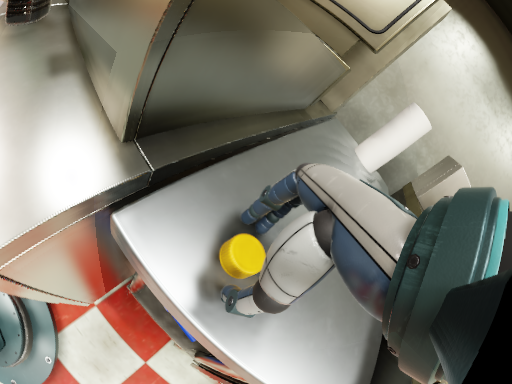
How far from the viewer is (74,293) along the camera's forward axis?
22.6 centimetres

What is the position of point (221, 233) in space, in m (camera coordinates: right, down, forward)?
(-0.030, 0.037, 0.178)

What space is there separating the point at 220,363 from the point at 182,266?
426mm

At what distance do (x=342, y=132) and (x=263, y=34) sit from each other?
63.8 cm

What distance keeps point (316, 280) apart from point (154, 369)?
0.936 m

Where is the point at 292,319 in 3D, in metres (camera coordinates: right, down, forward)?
(0.035, 0.123, 0.171)

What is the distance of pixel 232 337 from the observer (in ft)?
0.429

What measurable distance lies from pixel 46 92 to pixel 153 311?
1.981ft

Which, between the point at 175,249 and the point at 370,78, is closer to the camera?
the point at 175,249

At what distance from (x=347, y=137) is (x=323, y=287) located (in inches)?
24.72

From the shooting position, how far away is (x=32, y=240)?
0.072 meters

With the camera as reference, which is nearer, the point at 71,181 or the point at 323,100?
the point at 71,181

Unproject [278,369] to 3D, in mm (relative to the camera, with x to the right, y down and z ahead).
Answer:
(20, 155, 132)

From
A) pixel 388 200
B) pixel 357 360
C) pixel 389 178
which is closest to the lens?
pixel 388 200

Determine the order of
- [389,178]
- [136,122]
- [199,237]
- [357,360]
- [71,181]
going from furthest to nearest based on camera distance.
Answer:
1. [389,178]
2. [357,360]
3. [199,237]
4. [136,122]
5. [71,181]

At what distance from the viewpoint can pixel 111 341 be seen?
1.683ft

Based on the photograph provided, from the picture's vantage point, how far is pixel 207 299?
0.453 feet

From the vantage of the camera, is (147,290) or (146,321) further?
(146,321)

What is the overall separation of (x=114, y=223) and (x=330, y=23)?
61.6 centimetres

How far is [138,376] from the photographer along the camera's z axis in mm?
487

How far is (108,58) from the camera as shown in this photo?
10.8 centimetres

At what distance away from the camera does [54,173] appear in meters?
0.090

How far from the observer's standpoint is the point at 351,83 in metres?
0.580
